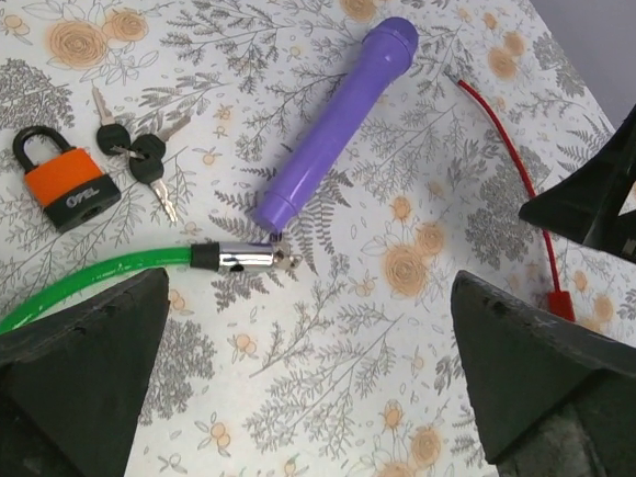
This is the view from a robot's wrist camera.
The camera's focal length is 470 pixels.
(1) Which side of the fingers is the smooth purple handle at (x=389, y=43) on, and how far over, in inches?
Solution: Just about 2.7 in to the right.
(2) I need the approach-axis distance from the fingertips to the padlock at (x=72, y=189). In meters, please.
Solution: Around 0.126 m to go.
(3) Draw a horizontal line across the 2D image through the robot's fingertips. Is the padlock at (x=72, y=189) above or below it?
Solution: In the 2D image, the padlock at (x=72, y=189) is above the robot's fingertips.
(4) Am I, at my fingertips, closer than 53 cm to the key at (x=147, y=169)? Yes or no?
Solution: yes
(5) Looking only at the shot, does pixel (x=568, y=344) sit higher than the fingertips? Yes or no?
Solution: No.
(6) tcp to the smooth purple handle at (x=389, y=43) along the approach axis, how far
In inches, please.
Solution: 11.8 in ahead.
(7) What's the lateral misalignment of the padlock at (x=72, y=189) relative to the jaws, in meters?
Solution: That's 0.151 m to the left.
